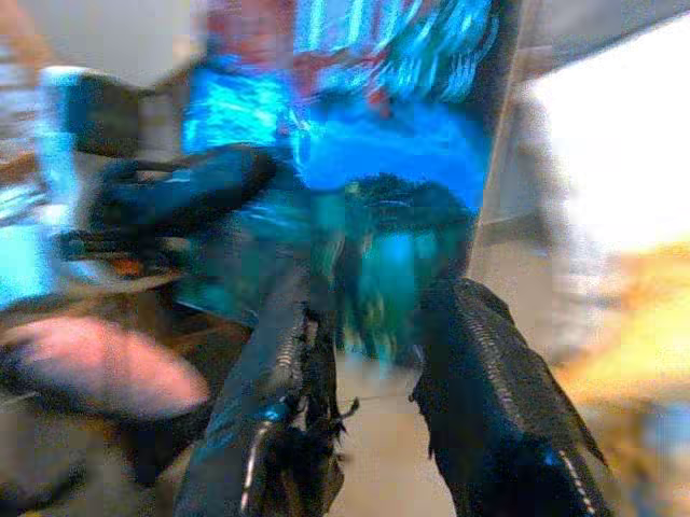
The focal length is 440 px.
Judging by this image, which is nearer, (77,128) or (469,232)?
(469,232)

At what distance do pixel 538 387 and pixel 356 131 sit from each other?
0.407ft

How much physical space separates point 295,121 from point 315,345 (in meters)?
0.129

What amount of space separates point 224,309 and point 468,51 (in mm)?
156

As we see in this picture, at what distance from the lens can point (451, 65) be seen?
0.471ft

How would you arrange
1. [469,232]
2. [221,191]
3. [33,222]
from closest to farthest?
[469,232], [221,191], [33,222]

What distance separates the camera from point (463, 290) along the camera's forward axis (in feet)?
0.272

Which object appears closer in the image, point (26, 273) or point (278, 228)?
point (278, 228)

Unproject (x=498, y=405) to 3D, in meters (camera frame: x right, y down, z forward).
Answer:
(0.021, 0.021, 0.060)

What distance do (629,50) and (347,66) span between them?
0.974m

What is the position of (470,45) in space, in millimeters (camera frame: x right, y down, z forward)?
(41, -67, 140)

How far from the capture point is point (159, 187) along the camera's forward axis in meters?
0.192

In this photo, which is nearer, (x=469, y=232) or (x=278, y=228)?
(x=469, y=232)

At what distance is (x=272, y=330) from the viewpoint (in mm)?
70

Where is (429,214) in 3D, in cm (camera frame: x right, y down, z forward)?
(3.0, -1.4, 15.4)

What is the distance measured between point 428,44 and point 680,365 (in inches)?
10.28

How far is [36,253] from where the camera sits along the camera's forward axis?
0.232m

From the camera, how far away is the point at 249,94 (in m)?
0.190

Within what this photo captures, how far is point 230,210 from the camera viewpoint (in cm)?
19.7

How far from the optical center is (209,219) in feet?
0.658

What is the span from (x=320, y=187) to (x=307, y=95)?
0.122 feet

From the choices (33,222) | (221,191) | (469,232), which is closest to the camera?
(469,232)

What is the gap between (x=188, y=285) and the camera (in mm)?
223
